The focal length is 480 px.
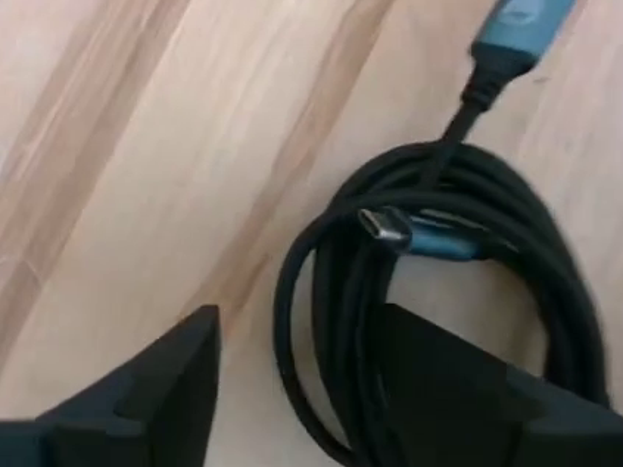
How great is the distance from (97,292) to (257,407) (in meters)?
0.048

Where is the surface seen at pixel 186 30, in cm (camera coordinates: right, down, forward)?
(-3.1, -5.0, 11.6)

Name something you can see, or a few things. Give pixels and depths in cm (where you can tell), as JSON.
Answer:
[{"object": "coil", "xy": [323, 327], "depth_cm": 10.9}, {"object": "round coiled black USB-C cable", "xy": [439, 268]}]

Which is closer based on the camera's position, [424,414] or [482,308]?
[424,414]

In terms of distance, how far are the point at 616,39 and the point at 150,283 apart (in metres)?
0.138

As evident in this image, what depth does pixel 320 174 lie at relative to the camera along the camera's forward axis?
121mm

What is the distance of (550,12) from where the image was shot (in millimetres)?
99

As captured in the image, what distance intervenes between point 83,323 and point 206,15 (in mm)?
82

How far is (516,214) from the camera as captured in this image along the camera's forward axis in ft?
0.379

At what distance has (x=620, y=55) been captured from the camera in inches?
5.46

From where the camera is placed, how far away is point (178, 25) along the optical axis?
11.6 centimetres

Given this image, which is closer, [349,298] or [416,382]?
[416,382]

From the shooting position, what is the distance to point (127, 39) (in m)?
0.113

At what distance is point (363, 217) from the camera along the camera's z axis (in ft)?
0.347

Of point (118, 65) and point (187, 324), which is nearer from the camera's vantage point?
point (187, 324)

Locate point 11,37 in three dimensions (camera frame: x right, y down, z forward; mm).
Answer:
(-73, -48, 108)

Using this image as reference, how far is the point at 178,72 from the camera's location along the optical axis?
11.6 centimetres

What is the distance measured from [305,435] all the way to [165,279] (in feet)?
0.169
